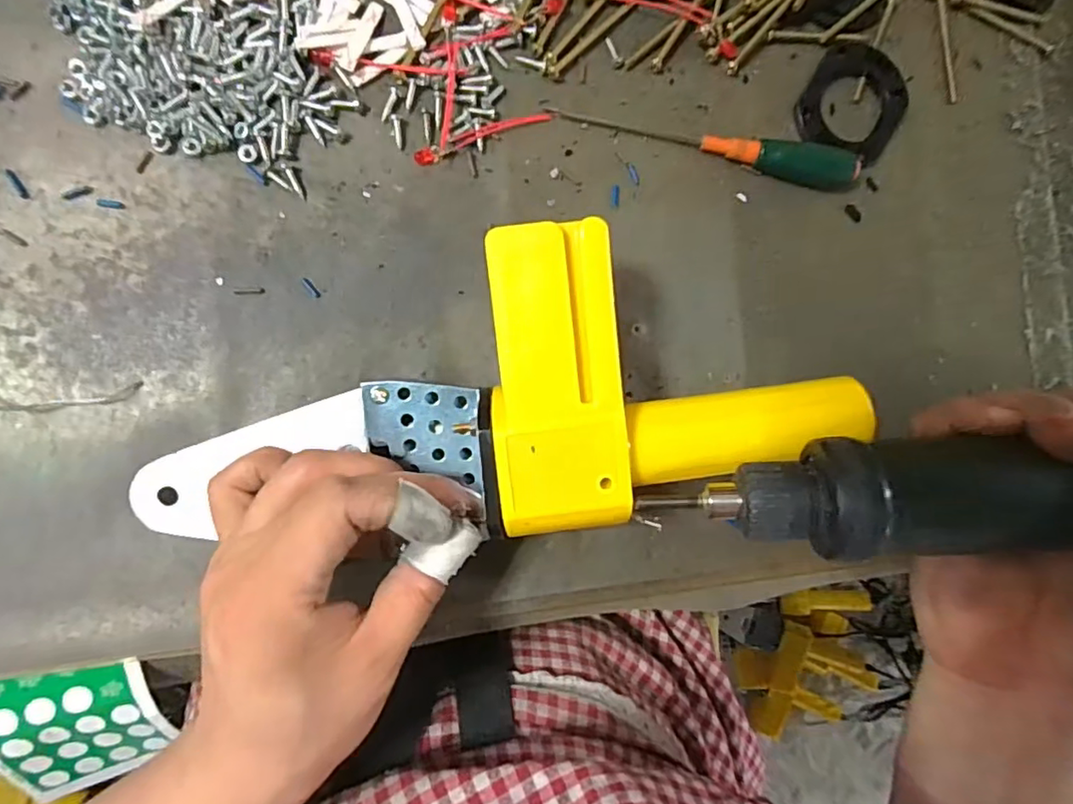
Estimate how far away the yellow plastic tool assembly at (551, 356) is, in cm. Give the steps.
Endpoints: (130, 488), (873, 398)
Actual span ≈ 27.6 cm
Apparent span = sqrt((873 - 130)^2 + (488 - 398)^2) = 748 px
Focal length ≈ 590 px
Distance from the camera = focal length * actual span / apparent span = 590 * 27.6 / 748 = 21.8 cm
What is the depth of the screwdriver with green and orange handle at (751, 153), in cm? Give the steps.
Endpoints: (547, 113), (864, 167)
Actual span ≈ 14.8 cm
Apparent span = sqrt((864 - 547)^2 + (167 - 113)^2) = 322 px
Distance from the camera = focal length * actual span / apparent span = 590 * 14.8 / 322 = 27.1 cm
